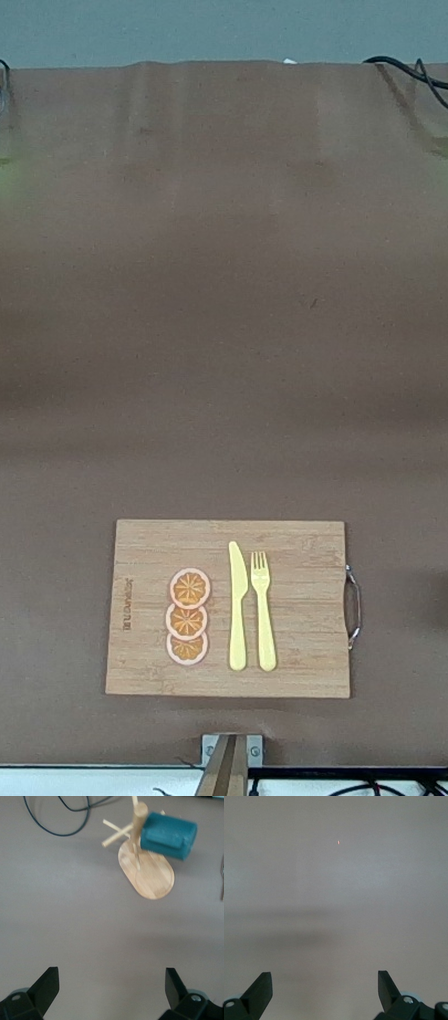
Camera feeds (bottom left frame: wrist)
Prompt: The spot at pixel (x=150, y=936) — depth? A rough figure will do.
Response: 0.62 m

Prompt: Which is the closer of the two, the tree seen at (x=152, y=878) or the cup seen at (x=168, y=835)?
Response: The cup

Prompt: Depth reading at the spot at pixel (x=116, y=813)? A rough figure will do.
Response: 0.59 m

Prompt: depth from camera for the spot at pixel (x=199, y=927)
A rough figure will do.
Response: 0.61 m

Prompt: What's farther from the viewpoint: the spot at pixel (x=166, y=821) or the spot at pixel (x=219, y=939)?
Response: The spot at pixel (x=219, y=939)

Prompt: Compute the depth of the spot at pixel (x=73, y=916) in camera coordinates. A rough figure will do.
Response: 0.63 m

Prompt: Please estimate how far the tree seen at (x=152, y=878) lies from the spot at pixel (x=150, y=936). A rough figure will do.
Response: 0.20 m

